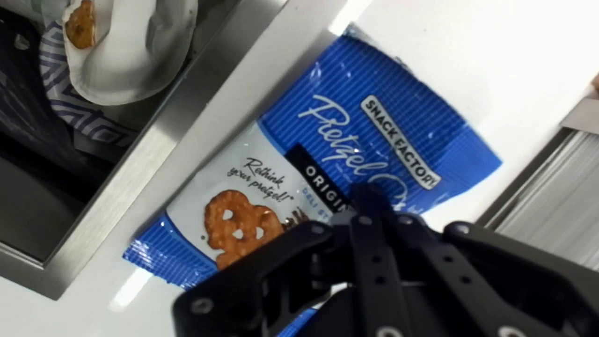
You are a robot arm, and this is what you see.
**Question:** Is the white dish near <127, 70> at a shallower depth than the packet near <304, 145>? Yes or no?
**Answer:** No

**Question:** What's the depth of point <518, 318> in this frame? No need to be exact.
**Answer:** ~7 cm

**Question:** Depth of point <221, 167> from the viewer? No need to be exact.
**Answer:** ~18 cm

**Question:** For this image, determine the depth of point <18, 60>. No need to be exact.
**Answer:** ~34 cm

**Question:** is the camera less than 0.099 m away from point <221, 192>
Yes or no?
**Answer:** No

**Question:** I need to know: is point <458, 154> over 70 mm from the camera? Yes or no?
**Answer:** Yes

